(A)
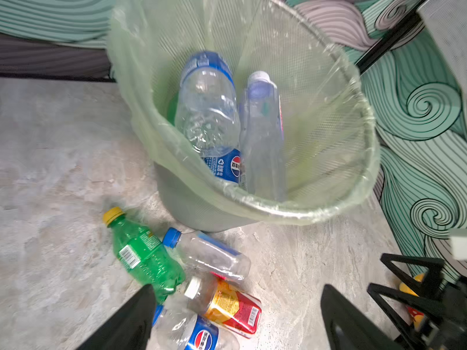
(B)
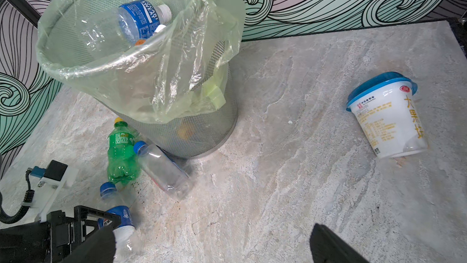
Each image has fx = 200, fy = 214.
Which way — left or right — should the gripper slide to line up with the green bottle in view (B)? Left
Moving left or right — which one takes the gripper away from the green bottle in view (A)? Right
